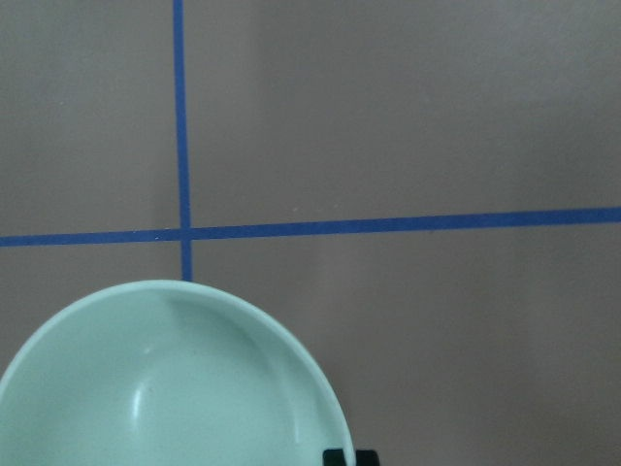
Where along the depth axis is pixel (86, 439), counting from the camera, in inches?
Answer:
Its depth is about 7.3 inches.
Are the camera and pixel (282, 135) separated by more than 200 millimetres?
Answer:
yep
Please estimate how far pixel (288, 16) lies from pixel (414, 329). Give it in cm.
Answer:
It's about 26.0 centimetres.
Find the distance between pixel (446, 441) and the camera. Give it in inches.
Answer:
The camera is 12.1 inches from pixel (446, 441).
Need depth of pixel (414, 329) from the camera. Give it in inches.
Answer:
Around 12.5 inches.
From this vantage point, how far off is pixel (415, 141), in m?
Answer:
It's 0.322 metres away.
